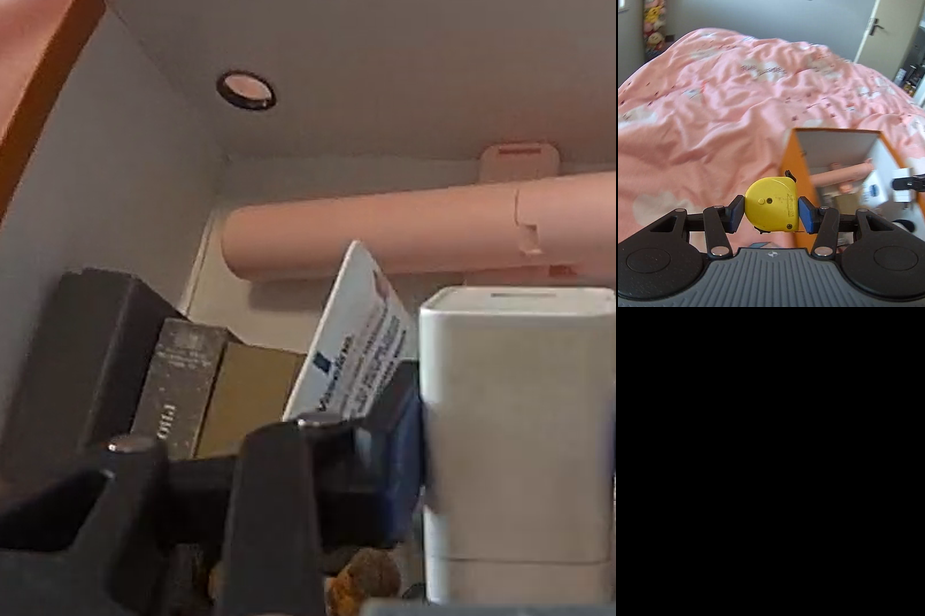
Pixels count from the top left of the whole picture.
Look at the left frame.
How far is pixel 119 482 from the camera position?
9.1cm

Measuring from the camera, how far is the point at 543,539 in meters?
0.118

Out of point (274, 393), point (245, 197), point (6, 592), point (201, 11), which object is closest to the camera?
point (6, 592)

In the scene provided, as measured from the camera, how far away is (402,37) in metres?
0.263

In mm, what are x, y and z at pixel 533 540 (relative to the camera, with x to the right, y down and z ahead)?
(31, 34, 119)

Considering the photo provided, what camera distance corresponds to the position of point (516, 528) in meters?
0.119

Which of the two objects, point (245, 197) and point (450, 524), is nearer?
point (450, 524)

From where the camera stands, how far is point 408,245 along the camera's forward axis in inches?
11.11

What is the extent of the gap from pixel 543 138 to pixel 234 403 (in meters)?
0.141

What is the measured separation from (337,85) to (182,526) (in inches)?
9.02

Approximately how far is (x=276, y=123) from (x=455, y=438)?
233 millimetres

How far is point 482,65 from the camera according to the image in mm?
265

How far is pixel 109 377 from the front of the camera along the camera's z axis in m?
0.256

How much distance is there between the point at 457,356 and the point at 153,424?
0.532ft

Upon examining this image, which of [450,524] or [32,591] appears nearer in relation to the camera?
[32,591]

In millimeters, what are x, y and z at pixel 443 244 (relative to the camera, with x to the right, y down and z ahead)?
(44, -20, 275)

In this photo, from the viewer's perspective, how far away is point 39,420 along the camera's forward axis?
0.258 m
